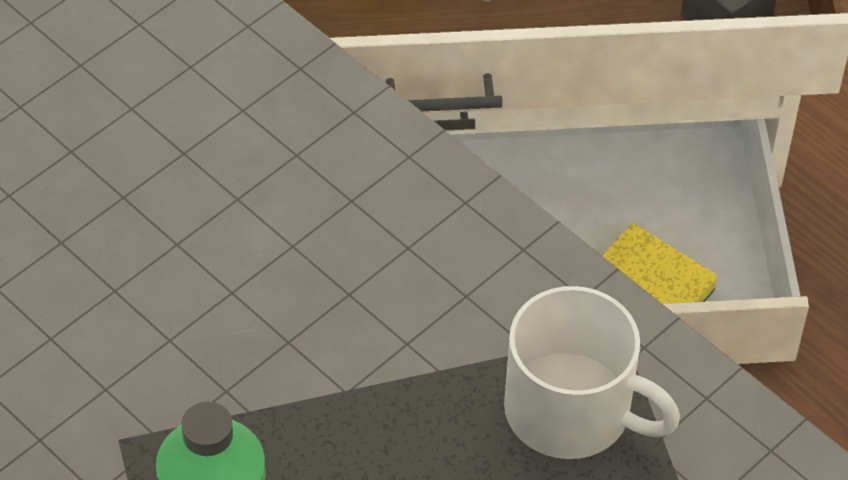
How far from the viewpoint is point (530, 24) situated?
7.817 ft

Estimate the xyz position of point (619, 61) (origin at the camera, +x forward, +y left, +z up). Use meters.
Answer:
(2.281, -0.174, 0.159)

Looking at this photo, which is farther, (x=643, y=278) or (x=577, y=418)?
(x=643, y=278)

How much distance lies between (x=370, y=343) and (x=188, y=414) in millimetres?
237

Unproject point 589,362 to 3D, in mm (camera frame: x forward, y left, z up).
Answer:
(1715, -111, -82)

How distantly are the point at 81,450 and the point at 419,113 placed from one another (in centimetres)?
36.1

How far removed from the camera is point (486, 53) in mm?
2258

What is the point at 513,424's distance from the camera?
1.681 metres

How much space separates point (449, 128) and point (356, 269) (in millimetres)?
802

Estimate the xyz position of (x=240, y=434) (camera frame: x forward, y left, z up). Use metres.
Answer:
(1.540, 0.110, -0.117)

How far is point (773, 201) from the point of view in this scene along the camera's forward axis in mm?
2617

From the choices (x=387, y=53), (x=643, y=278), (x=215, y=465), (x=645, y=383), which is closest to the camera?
(x=215, y=465)

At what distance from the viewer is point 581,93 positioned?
7.590 feet

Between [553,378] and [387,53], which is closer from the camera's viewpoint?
[553,378]

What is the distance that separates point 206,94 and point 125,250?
5.82 inches

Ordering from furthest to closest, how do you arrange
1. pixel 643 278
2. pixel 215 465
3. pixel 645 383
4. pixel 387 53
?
pixel 643 278, pixel 387 53, pixel 645 383, pixel 215 465

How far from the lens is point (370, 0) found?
2396mm

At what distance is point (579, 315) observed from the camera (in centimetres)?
168.3

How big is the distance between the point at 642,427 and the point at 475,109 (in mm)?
705

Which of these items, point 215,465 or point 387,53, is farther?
point 387,53

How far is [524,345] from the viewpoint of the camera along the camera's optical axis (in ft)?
5.538

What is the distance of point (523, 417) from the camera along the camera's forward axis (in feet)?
5.448
